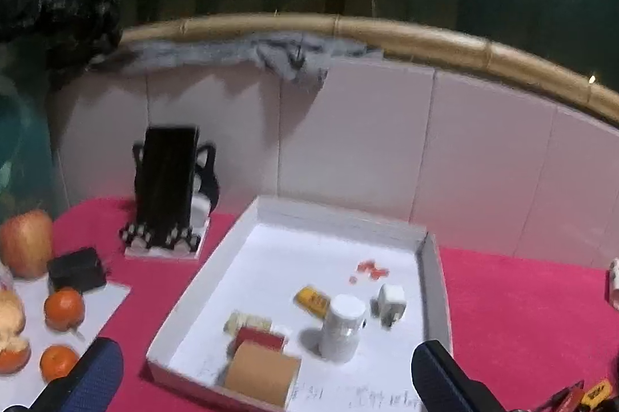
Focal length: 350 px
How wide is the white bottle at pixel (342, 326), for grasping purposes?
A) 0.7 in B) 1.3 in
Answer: B)
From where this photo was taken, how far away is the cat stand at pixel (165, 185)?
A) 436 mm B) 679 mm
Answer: A)
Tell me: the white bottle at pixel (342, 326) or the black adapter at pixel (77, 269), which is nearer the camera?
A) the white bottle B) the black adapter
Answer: A)
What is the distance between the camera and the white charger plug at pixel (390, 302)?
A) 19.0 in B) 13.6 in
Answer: B)
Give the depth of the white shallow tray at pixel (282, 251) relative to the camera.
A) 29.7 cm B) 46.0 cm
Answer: B)
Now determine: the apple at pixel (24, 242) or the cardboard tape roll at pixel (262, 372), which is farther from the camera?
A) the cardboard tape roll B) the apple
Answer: B)
